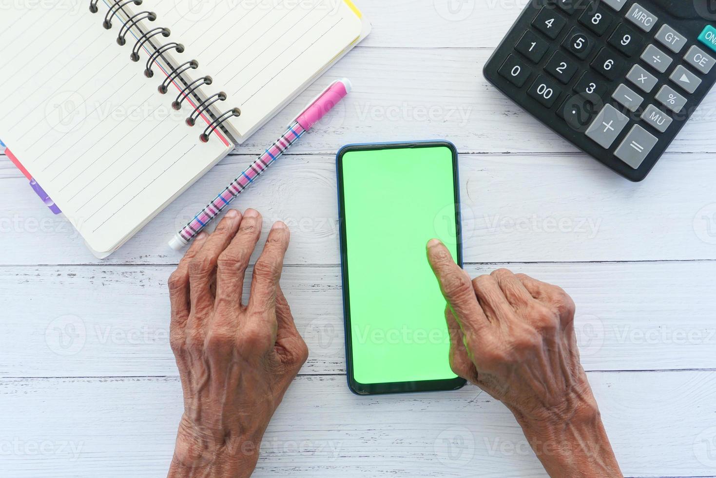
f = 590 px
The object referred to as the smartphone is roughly 16.0 centimeters long.
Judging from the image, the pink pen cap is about 4.2 centimeters long.
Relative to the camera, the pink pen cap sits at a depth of 37.2 centimeters.
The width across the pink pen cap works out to 1.2 centimeters.
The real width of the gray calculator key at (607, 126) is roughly 1.8 centimeters.
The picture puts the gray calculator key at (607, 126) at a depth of 36.9 centimeters.
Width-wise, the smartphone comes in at 7.8 centimeters.
